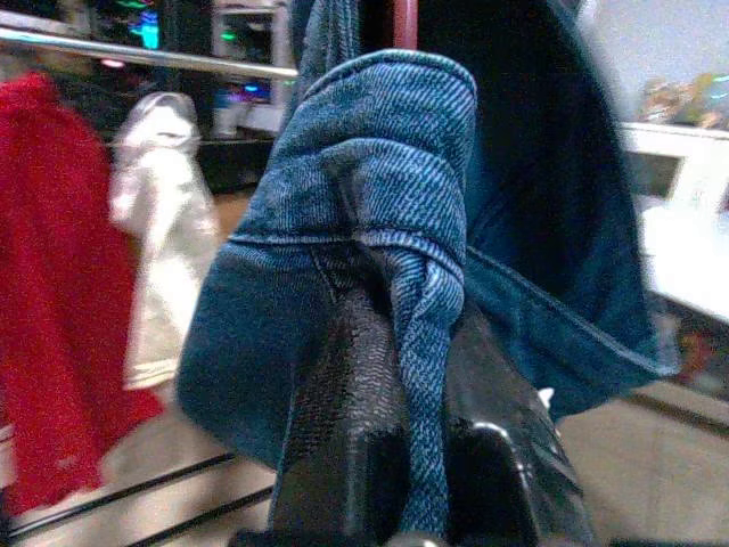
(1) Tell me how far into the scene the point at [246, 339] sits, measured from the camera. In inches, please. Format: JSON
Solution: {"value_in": 4.4}
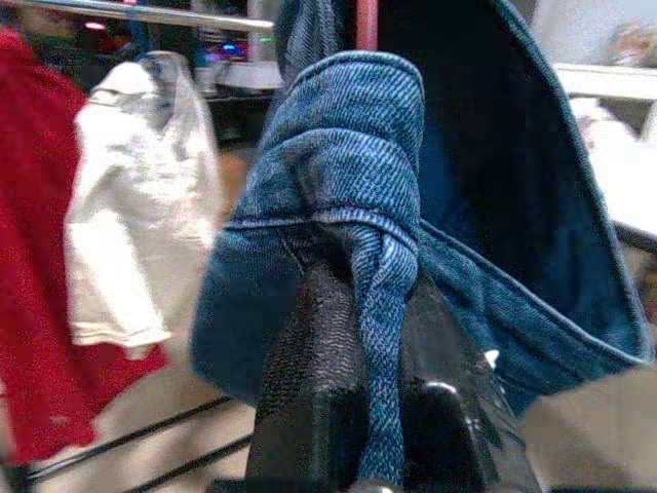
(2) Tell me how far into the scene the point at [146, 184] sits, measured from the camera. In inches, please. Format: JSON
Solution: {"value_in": 23.0}
